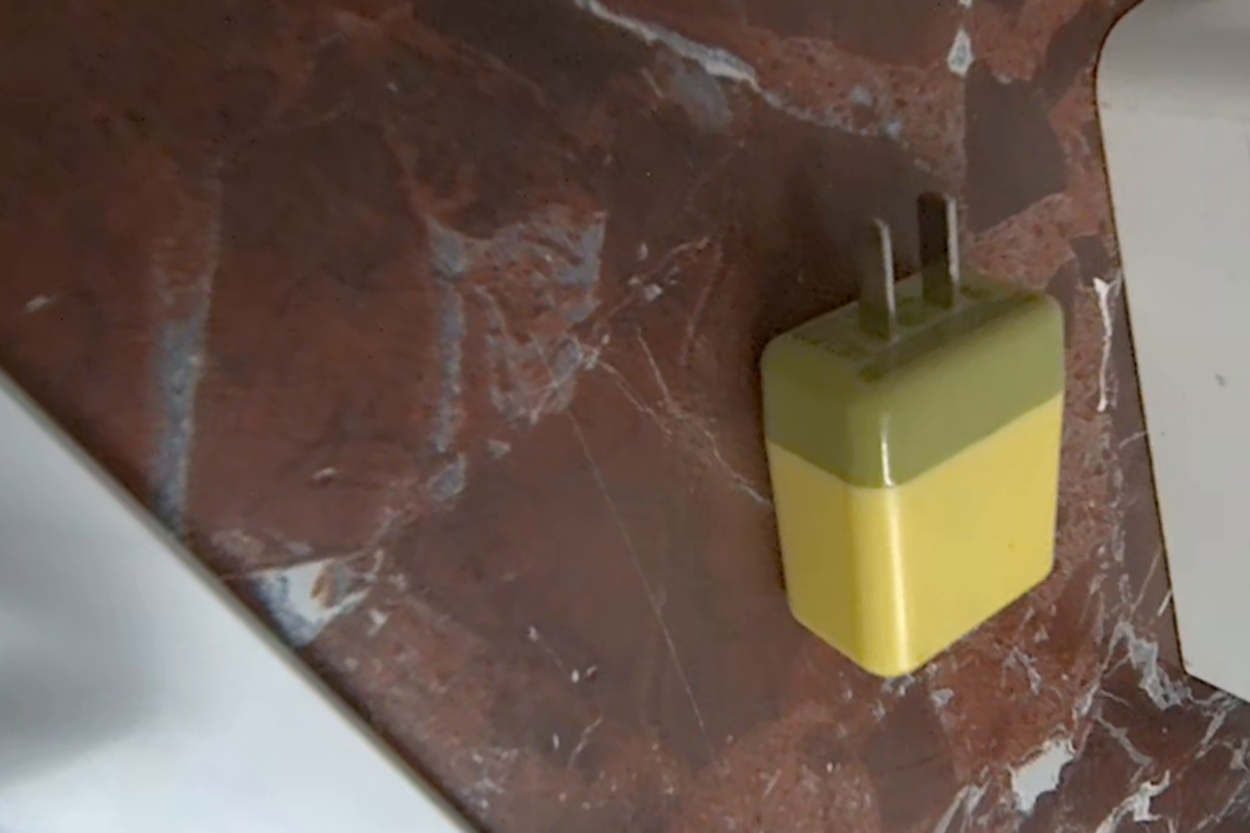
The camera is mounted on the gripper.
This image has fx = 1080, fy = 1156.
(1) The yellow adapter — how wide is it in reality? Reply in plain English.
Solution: Around 4.4 cm across.
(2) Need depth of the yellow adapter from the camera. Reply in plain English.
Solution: I'd say 14.2 cm.
